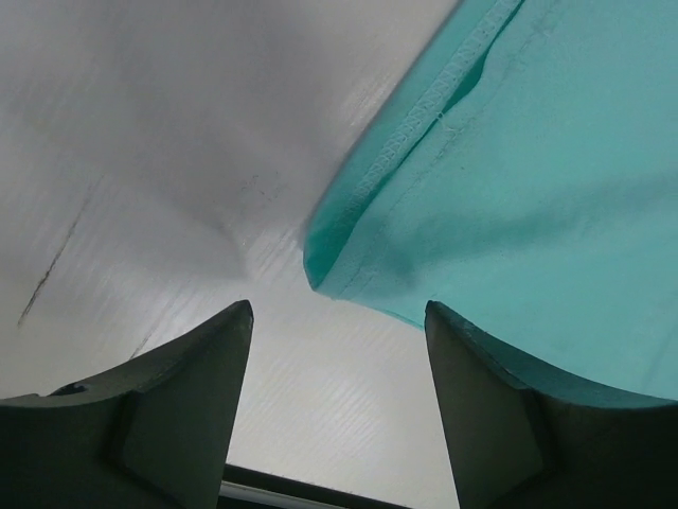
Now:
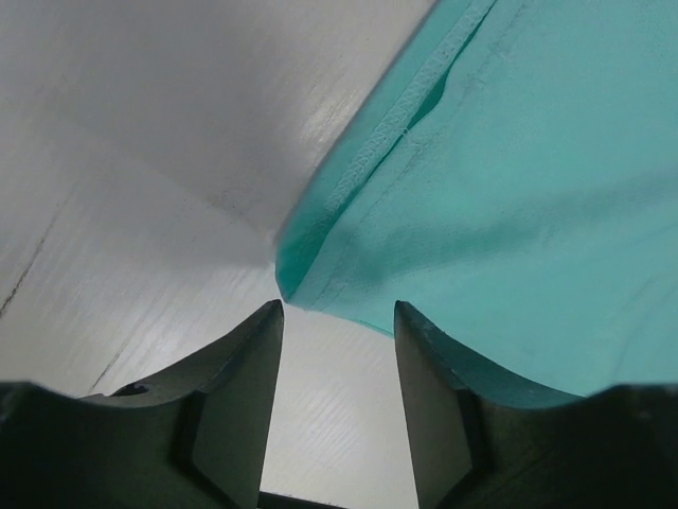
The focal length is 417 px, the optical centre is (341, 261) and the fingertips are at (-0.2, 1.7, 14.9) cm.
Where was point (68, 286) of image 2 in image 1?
[99, 270]
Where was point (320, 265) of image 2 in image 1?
[349, 253]
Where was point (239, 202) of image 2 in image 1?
[267, 187]
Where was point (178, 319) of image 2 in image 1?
[205, 305]
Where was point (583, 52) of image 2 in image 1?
[634, 29]
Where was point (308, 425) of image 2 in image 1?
[332, 414]
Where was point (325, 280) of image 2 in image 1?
[354, 268]
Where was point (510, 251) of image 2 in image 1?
[545, 243]
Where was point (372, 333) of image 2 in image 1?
[399, 324]
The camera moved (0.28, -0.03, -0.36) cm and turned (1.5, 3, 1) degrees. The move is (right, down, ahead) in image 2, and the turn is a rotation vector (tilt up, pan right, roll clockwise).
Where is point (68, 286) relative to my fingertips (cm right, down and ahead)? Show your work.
Match in image 1: (99, 270)
Lens distortion: small
With the camera's turn undone = (99, 270) rotated by (-1.5, -3, -1) degrees = (69, 286)
Disparity in x = 69 − 68 = 1 px, too small to triangulate
Estimated depth ≈ 14.5 cm
Right of the camera = (x − centre x) × depth / focal length = (68 − 341) × 14.5 / 417 = -9.5 cm
Down from the camera = (y − centre y) × depth / focal length = (286 − 261) × 14.5 / 417 = 0.9 cm
From the fingertips = (right, down, depth) − fingertips = (-9.5, 0.9, 14.5) − (-0.2, 1.7, 14.9) = (-9.3, -0.8, -0.4) cm
Between the fingers? no
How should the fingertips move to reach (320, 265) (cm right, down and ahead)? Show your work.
Match in image 1: (349, 253)
Lens distortion: small
With the camera's turn undone = (349, 253) rotated by (-1.5, -3, -1) degrees = (327, 264)
Disparity in x = 327 − 320 = 7 px, too small to triangulate
Estimated depth ≈ 16.2 cm
Right of the camera = (x − centre x) × depth / focal length = (320 − 341) × 16.2 / 417 = -0.8 cm
Down from the camera = (y − centre y) × depth / focal length = (265 − 261) × 16.2 / 417 = 0.2 cm
From the fingertips = (right, down, depth) − fingertips = (-0.8, 0.2, 16.2) − (-0.2, 1.7, 14.9) = (-0.6, -1.5, 1.3) cm
Between the fingers? no
